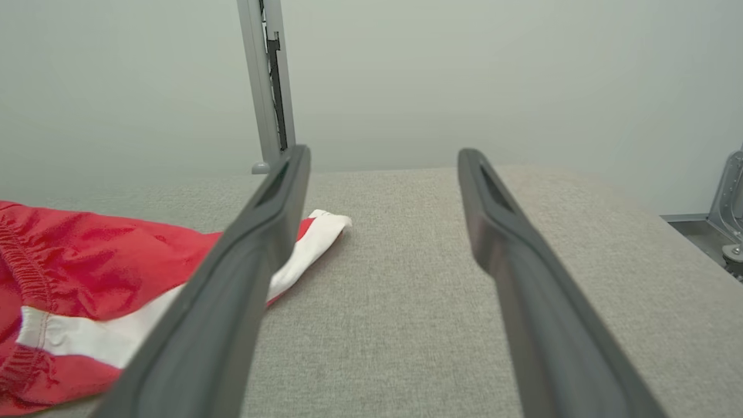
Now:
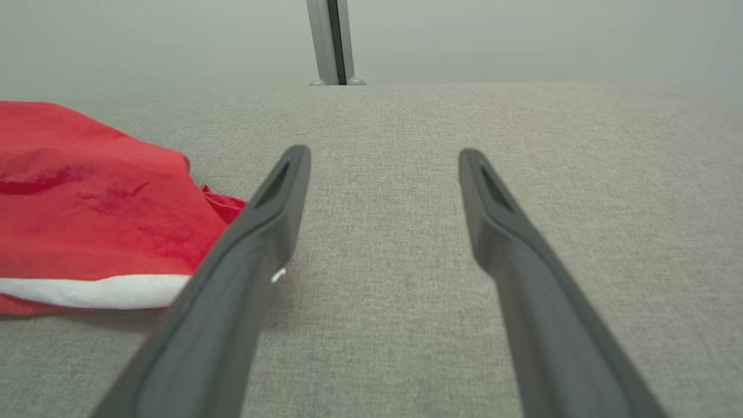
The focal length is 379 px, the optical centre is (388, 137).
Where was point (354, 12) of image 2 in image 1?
[297, 100]
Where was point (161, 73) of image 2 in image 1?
[101, 157]
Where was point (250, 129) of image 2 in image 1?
[185, 225]
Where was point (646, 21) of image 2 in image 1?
[554, 108]
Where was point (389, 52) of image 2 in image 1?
[330, 136]
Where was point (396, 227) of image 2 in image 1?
[313, 320]
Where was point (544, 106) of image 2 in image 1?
[456, 194]
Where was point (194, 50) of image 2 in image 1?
[137, 135]
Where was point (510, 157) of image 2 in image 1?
[421, 246]
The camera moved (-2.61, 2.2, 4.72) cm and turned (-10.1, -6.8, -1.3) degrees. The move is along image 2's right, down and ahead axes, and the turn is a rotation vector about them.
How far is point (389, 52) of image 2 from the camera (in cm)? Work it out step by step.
Match in image 1: (330, 136)
Lens distortion: small
With the camera's turn undone = (330, 136) rotated by (10.1, 6.8, 1.3) degrees = (376, 68)
Shift in y = 68 - 52 = 16 px
Pixels from centre = 68 - 137 = -69 px
Depth = (focal length * move down - pixels from centre * move ahead) / shift = (379 * 2.2 - (-69) * 4.72) / 16 = (833.8 - (-325.68)) / 16 = 1159.48 / 16 = 72.5 cm
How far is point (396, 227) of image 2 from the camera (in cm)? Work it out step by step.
Match in image 1: (313, 320)
Lens distortion: small
With the camera's turn undone = (313, 320) rotated by (10.1, 6.8, 1.3) degrees = (359, 240)
Shift in x = 359 - 396 = -37 px
Pixels from centre = 359 - 388 = -29 px
Depth = (focal length * move right - pixels from centre * move ahead) / shift = (379 * (-2.61) - (-29) * 4.72) / (-37) = (-989.19 - (-136.88)) / (-37) = -852.31 / (-37) = 23.0 cm
